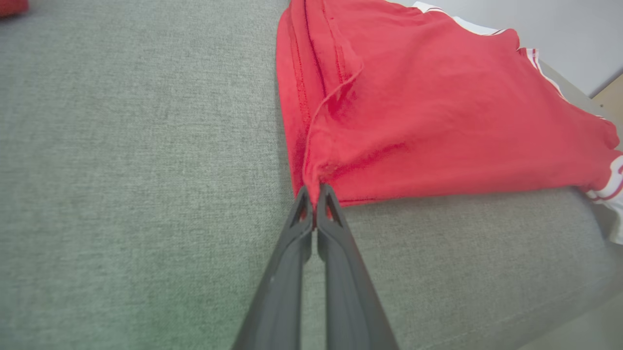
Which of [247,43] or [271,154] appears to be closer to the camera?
[271,154]

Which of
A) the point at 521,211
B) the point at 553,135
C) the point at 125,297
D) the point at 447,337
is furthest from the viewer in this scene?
the point at 553,135

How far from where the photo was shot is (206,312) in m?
0.098

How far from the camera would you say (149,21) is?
0.163 metres

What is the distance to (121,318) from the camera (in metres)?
0.088

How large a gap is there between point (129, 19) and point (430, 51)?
0.282m

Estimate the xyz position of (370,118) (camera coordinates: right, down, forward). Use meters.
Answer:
(0.043, -0.050, 0.175)

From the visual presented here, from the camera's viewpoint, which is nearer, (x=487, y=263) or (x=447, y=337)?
(x=447, y=337)

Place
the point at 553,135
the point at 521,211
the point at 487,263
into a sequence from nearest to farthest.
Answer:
the point at 487,263
the point at 521,211
the point at 553,135

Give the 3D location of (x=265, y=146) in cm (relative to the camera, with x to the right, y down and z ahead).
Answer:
(-2.7, -2.3, 13.5)

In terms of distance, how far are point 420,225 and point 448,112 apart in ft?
0.388

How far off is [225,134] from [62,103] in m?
0.084

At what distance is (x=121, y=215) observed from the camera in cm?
10.1

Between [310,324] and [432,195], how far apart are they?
11.5 centimetres

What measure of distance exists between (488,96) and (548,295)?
0.188 metres

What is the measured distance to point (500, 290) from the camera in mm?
145

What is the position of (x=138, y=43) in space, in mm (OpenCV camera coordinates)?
(-114, -94, 148)

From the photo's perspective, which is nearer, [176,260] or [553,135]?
[176,260]

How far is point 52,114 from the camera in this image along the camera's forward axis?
4.36 inches

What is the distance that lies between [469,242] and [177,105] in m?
0.196

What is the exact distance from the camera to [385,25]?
270mm

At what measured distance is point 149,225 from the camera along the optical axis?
4.05 inches

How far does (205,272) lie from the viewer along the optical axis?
10.3 centimetres
